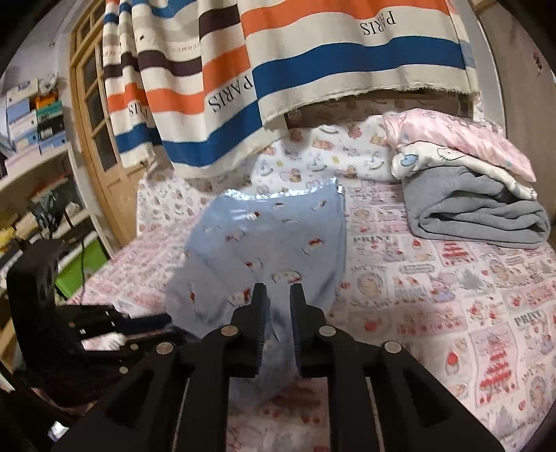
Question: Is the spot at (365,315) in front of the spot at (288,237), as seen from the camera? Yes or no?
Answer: yes

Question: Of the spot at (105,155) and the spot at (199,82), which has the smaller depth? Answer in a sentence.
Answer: The nearer one is the spot at (199,82).

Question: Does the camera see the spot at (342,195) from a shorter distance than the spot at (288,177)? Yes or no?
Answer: yes

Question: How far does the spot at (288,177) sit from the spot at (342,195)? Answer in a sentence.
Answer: I'd say 15.4 cm.

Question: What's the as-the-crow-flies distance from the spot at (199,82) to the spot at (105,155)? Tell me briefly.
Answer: 100.4 cm

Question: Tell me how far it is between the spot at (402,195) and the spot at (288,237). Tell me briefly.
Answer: Looks like 25.9 cm.

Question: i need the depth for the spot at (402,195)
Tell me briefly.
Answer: Around 37.1 cm.

